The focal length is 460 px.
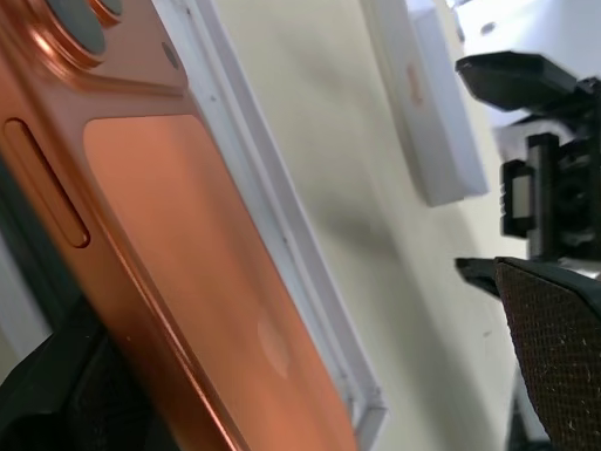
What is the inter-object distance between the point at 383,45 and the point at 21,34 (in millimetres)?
333

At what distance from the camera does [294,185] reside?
199mm

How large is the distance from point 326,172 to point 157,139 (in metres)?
0.144

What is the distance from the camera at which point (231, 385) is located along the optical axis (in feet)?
0.243

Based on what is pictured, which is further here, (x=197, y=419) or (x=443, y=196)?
(x=443, y=196)

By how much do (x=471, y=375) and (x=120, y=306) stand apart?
0.309 m

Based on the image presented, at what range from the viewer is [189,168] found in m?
0.099

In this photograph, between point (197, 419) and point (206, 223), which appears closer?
point (197, 419)

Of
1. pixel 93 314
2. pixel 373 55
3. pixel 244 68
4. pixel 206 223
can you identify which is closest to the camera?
pixel 93 314

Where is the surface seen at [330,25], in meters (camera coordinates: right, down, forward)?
(0.019, -0.123, 0.284)

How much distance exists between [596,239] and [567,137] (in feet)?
0.162

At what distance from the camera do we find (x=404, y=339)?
25.0cm

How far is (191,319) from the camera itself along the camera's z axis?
7.1 centimetres

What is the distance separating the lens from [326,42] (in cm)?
27.2

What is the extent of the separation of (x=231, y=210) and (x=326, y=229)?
0.103 meters

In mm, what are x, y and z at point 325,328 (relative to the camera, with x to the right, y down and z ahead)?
(10, 43, 191)

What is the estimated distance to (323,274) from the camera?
0.631ft

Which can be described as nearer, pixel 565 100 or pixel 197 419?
pixel 197 419

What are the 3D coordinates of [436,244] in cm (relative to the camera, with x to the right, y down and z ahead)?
(9.7, 1.4, 33.3)

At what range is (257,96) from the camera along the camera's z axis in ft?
0.637

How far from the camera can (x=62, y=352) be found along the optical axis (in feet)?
0.201

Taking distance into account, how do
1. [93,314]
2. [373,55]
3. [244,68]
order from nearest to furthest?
1. [93,314]
2. [244,68]
3. [373,55]

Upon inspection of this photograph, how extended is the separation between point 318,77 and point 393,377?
160 millimetres
